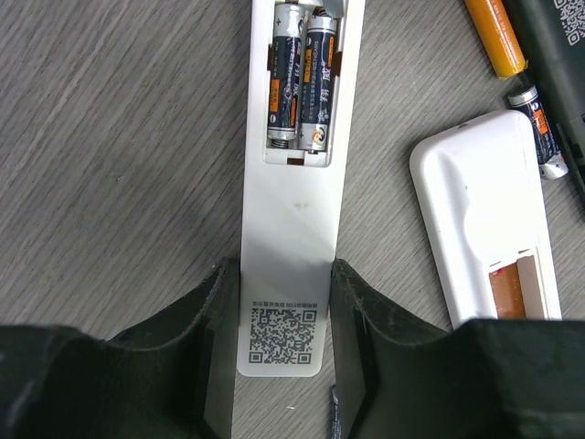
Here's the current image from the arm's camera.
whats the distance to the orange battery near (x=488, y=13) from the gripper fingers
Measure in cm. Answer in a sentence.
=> Measured from the fingertips, the orange battery near (x=488, y=13) is 12.3 cm away.
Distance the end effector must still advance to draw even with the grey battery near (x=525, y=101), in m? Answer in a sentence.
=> For the fingertips to be even with the grey battery near (x=525, y=101), the arm must advance 0.046 m.
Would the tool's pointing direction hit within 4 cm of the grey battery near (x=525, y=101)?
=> no
